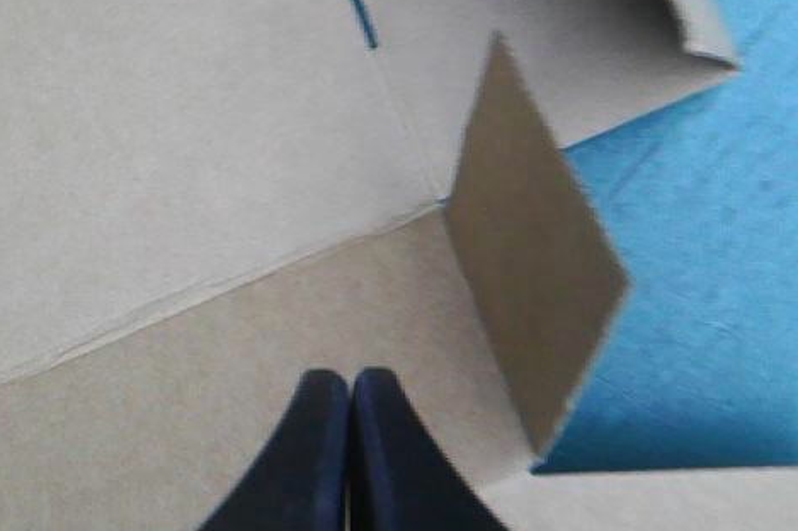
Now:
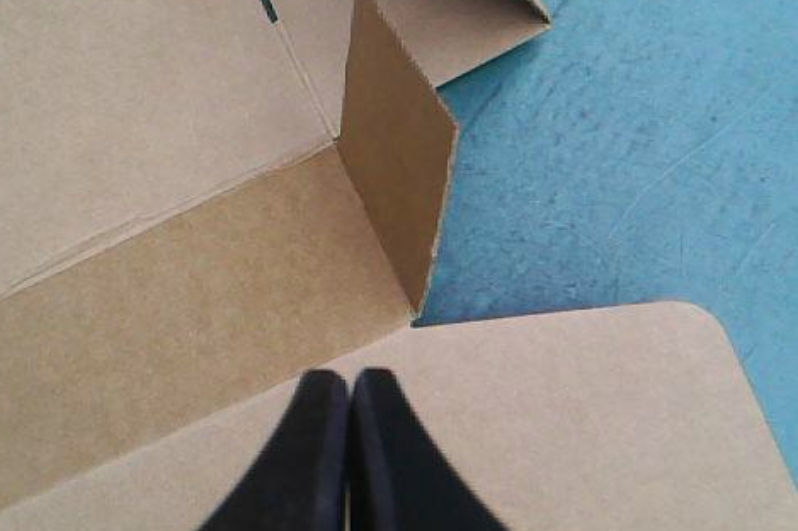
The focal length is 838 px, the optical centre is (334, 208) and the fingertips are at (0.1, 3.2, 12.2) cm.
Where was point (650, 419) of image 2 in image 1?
out of view
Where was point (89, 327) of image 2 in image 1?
[141, 420]
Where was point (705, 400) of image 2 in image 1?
out of view
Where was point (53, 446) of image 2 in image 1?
out of view
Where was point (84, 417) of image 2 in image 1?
out of view
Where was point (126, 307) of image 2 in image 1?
[183, 399]
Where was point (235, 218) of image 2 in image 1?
[314, 296]
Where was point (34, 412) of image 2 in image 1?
[77, 524]
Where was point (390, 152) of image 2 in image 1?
[519, 256]
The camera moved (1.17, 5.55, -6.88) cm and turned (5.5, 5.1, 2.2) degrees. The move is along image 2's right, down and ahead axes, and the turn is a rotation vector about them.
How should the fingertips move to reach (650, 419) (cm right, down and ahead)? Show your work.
In image 1: out of view, so can't triangulate
Depth by eye ≈ 29.8 cm
Right of the camera ≈ 11.1 cm
Down from the camera ≈ 7.4 cm
From the fingertips = (right, down, depth) - fingertips = (11.1, 7.4, 29.8) - (0.1, 3.2, 12.2) = (11.0, 4.2, 17.6) cm
Would closing now pinch that exact spot? no
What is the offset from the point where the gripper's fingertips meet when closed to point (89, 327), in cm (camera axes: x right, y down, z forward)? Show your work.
In image 1: (141, 420)
Lens distortion: small
Without the rotation = (141, 420) rotated by (-5.5, -5.1, -2.2) degrees = (64, 524)
Disparity in y = 524 - 327 = 197 px
Pixels from centre = 524 - 208 = 316 px
Depth = (focal length * move down - pixels from centre * move ahead) / disparity = (838 * 5.55 - 316 * (-6.88)) / 197 = (4650.9 - (-2174.08)) / 197 = 6824.98 / 197 = 34.6 cm
Right of the camera = (x - centre x) * depth / focal length = (89 - 334) * 34.6 / 838 = -10.1 cm
Down from the camera = (y - centre y) * depth / focal length = (327 - 208) * 34.6 / 838 = 4.9 cm
From the fingertips = (right, down, depth) - fingertips = (-10.1, 4.9, 34.6) - (0.1, 3.2, 12.2) = (-10.2, 1.7, 22.4) cm
Would closing now pinch that exact spot? no
